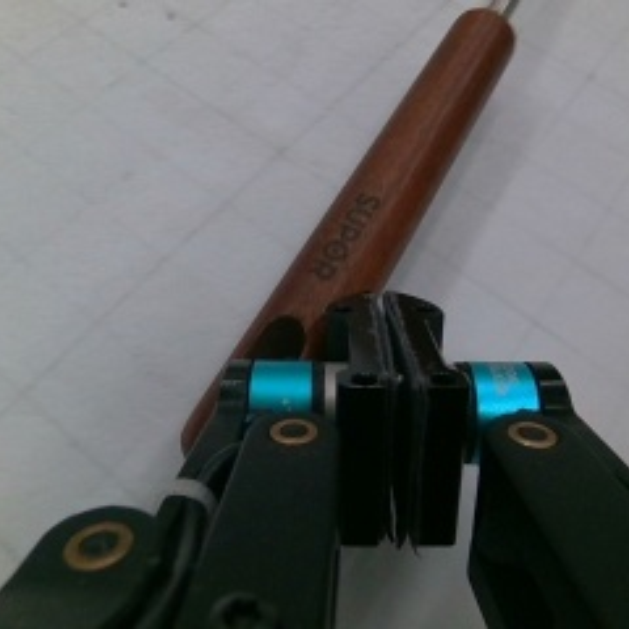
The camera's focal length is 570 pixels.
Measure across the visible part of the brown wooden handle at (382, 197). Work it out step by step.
Real size ≈ 1.7 cm
Opposite edges: (352, 177), (418, 221)
Size in pixels = √((418 - 352)² + (221 - 177)²) = 79 px
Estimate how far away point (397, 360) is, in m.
0.086
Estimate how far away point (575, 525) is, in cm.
5.6
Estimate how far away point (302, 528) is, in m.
0.055
